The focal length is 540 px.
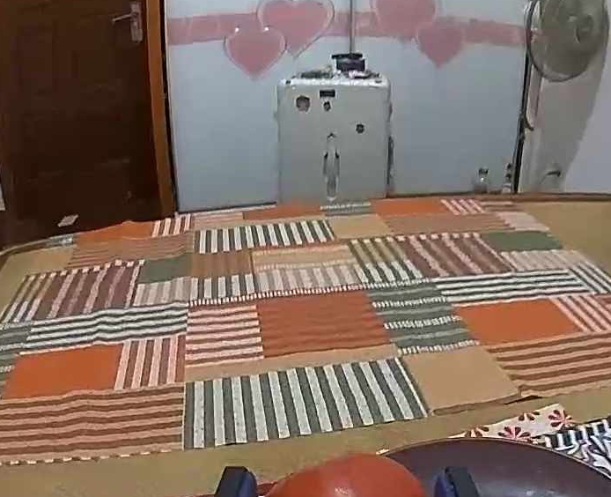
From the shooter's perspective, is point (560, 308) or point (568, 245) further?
point (568, 245)

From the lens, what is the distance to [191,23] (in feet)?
6.137

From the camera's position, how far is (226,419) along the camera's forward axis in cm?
61.2

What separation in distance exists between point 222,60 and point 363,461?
201.1 centimetres

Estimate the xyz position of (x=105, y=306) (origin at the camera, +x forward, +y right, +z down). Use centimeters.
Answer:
(88.9, -34.7, 8.9)

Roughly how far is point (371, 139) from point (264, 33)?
0.626 meters

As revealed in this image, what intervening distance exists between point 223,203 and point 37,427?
5.194 feet

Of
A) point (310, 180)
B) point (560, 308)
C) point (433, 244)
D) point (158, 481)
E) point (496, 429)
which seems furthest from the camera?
point (310, 180)

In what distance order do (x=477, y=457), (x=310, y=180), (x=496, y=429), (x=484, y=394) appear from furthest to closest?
(x=310, y=180) > (x=484, y=394) > (x=496, y=429) > (x=477, y=457)

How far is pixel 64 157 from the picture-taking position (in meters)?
2.487

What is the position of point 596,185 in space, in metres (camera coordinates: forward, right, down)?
(1.819, 1.075, -0.273)

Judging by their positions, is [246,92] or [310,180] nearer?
[310,180]

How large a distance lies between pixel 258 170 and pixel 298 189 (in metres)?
0.365

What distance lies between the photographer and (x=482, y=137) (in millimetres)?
2188

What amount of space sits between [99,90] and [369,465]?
2632mm

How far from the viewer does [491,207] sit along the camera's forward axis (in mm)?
1311

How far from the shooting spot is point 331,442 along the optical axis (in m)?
0.568

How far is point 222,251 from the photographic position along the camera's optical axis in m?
1.071

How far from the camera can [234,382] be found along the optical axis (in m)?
0.677

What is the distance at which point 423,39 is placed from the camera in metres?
2.010

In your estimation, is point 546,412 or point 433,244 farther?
point 433,244

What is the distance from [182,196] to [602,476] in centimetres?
199.9

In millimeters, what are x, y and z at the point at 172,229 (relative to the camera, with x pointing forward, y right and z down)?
(1212, -303, -49)
